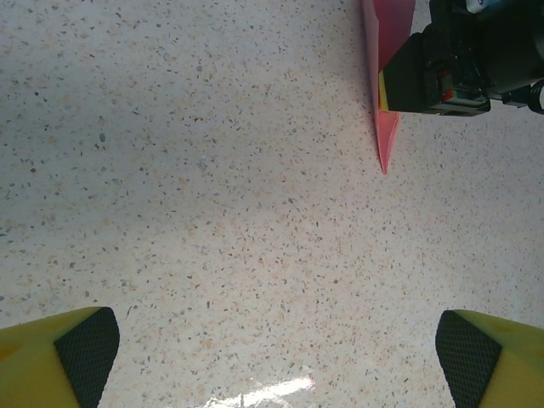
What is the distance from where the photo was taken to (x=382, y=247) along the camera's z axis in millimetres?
292

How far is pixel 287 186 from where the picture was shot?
0.258 metres

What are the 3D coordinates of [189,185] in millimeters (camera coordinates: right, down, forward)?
(-55, -12, 224)

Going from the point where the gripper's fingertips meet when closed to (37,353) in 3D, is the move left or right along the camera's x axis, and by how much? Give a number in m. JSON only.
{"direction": "left", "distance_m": 0.048}

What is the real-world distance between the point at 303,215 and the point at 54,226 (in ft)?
0.542

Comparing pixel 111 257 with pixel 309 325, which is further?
pixel 309 325

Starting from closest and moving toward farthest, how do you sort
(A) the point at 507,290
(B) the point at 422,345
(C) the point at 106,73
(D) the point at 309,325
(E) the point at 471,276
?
(C) the point at 106,73, (D) the point at 309,325, (B) the point at 422,345, (E) the point at 471,276, (A) the point at 507,290

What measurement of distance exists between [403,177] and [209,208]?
0.194 meters

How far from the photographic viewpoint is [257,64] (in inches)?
10.34

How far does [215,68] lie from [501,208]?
1.168ft

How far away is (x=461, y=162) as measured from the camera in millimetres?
363

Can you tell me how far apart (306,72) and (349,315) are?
20.6 centimetres

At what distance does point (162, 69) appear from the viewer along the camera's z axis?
22.7 cm

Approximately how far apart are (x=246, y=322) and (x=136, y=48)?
0.200 m

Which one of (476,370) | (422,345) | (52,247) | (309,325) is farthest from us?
(422,345)

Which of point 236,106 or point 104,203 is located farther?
point 236,106

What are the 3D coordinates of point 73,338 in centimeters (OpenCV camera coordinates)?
(-4.5, 3.1, 7.5)

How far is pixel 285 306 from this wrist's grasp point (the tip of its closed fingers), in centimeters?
15.4

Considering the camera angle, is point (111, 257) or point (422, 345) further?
point (422, 345)

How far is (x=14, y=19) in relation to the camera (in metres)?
0.192

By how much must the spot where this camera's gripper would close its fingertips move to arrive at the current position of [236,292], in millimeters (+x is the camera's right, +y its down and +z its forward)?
(-25, 27, 134)

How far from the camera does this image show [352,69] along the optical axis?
12.17 inches

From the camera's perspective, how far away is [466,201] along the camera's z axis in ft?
1.169

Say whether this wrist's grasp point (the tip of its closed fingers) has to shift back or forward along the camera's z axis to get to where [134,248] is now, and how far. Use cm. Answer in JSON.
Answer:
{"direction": "forward", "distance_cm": 10.9}

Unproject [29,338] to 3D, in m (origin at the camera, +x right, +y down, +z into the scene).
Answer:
(-0.052, 0.029, 0.071)

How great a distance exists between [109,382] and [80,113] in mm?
159

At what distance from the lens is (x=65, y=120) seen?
196mm
